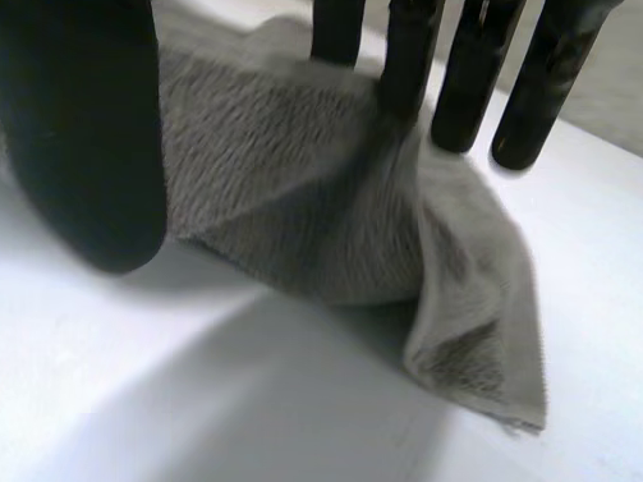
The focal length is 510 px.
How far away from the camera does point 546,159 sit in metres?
0.54

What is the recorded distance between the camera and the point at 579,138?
59.6 cm

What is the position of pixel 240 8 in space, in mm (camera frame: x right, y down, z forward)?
(-107, -309, 659)

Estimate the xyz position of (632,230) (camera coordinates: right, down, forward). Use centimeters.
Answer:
(29.9, -1.0, 47.5)

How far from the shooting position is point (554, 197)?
49.1cm

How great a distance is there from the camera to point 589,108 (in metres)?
0.60

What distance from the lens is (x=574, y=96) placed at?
606mm

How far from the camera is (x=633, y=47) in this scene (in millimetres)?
556

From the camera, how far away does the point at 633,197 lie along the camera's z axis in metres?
0.52

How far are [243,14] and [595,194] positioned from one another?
1.570ft

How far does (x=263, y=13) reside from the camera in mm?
665
